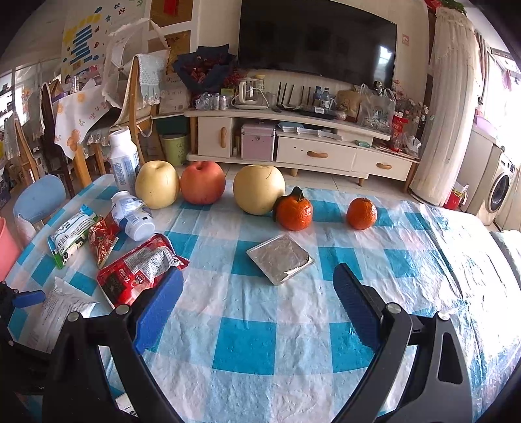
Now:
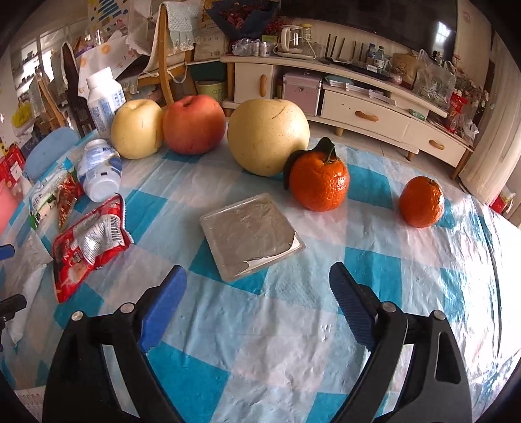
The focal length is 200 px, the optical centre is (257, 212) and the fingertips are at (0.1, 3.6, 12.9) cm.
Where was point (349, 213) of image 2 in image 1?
[316, 229]
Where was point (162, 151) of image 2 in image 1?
[177, 202]
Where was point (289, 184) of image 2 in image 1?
[276, 217]
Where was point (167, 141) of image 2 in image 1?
[184, 195]
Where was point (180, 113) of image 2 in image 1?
[197, 174]
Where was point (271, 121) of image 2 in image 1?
[265, 180]
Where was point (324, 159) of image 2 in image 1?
[297, 199]
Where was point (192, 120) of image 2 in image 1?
[206, 180]
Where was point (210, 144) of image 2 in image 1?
[217, 196]
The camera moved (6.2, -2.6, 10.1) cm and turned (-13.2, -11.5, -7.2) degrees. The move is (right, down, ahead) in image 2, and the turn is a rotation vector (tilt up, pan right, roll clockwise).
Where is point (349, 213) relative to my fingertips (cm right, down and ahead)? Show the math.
Match in image 1: (316, 229)
Lens distortion: small
Corrected for the turn = (316, 229) rotated by (13.2, 11.5, 7.2) degrees = (363, 193)
Shift in y = 193 - 213 = -20 px
Pixels from centre = 193 - 212 = -19 px
Depth = (focal length · move down - pixels from centre · move ahead) / shift = (200 · (-2.6) - (-19) · 10.1) / (-20) = (-520 - (-191.9)) / (-20) = -328.1 / (-20) = 16.4 cm
Right of the camera ≈ 8.1 cm
Down from the camera ≈ 0.1 cm
From the fingertips = (right, down, depth) - fingertips = (8.1, 0.1, 16.4) - (0.1, 3.6, 12.9) = (8.0, -3.5, 3.5) cm
Would closing now pinch that exact spot? no
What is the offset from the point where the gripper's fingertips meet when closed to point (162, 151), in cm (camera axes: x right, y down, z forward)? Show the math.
Match in image 1: (177, 202)
Lens distortion: too large to triangulate
Depth by eye ≈ 23.7 cm
Right of the camera ≈ -12.7 cm
Down from the camera ≈ -8.2 cm
From the fingertips = (right, down, depth) - fingertips = (-12.7, -8.2, 23.7) - (0.1, 3.6, 12.9) = (-12.8, -11.8, 10.8) cm
Would closing now pinch that exact spot? no
